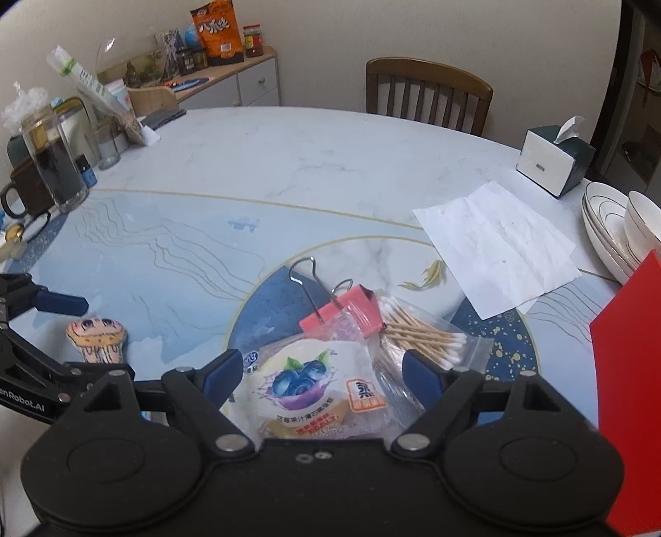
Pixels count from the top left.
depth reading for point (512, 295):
0.244 metres
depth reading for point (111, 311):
0.242 metres
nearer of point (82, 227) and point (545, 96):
point (82, 227)
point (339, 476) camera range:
0.048 metres
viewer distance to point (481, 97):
0.778 metres
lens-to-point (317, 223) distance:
0.308 metres
